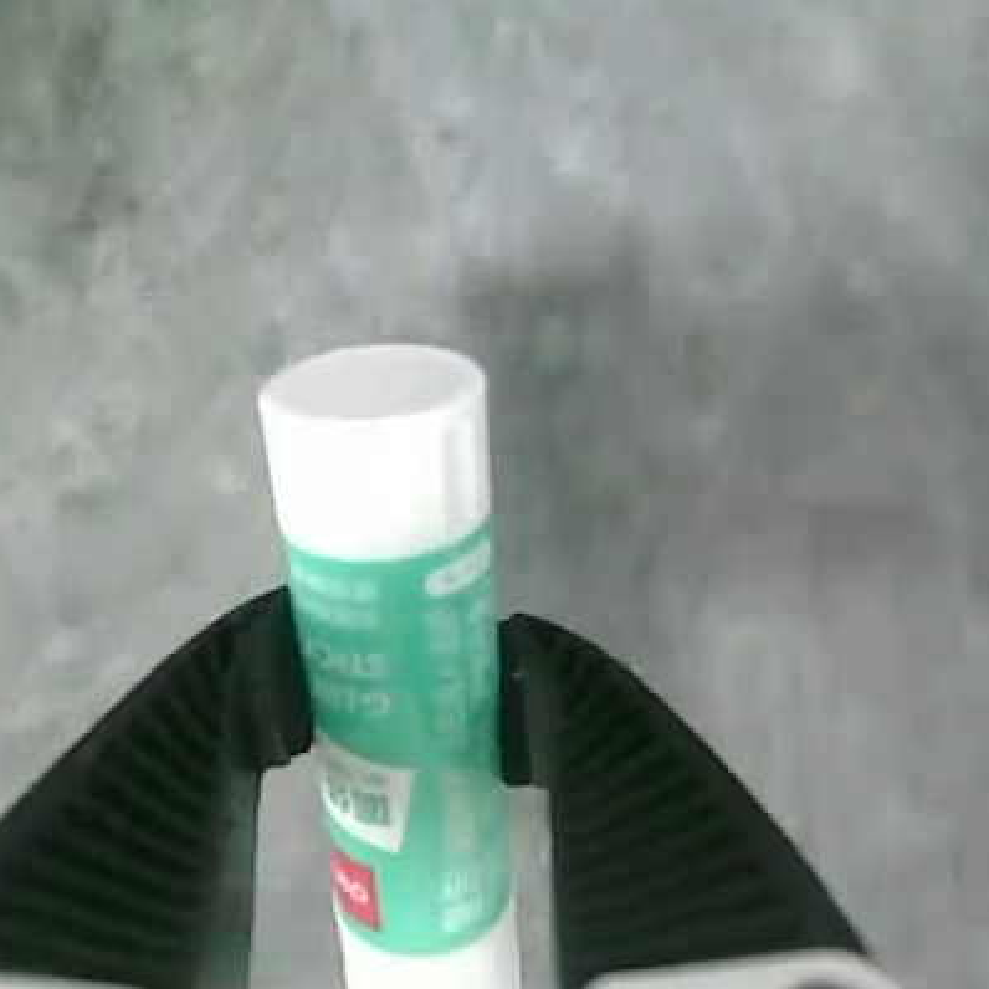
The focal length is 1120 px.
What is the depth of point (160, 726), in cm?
10.5
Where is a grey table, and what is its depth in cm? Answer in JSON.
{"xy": [848, 157], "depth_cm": 11.7}
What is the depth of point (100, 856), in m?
0.090
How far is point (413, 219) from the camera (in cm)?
12.2
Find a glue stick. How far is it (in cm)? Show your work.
Position in the image: (381, 582)
Opposite edges: (312, 704), (498, 694)
Span in pixels = √((498 − 312)² + (704 − 694)²) = 186 px
True span ≈ 2.0 cm
Depth = focal length × true span ÷ span in pixels = 1120 × 2.0 ÷ 186 = 12.0 cm
